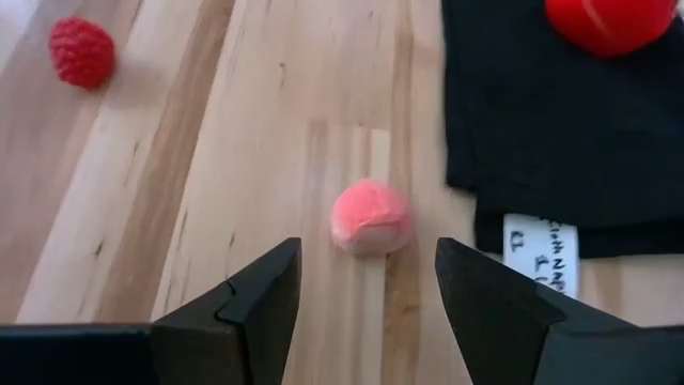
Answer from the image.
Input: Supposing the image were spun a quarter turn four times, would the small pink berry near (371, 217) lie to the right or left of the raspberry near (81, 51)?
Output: right
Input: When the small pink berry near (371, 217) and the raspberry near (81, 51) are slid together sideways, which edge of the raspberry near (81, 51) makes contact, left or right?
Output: right
